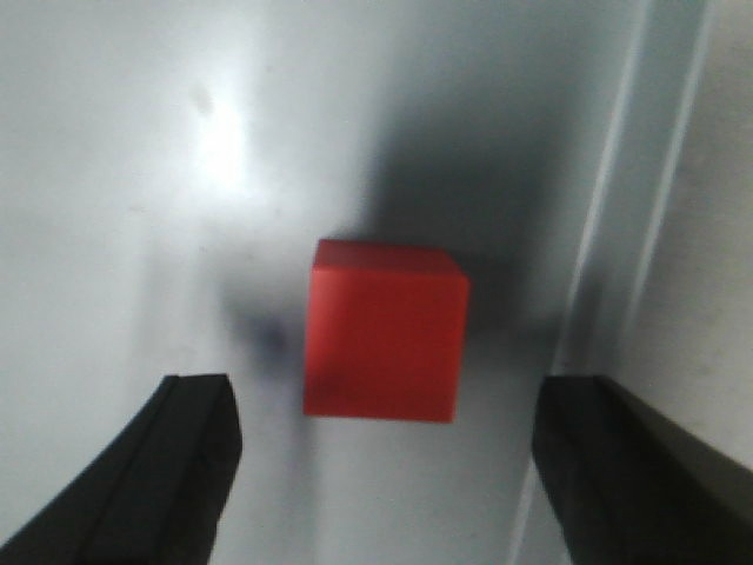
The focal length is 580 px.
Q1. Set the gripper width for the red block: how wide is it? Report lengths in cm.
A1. 3.6 centimetres

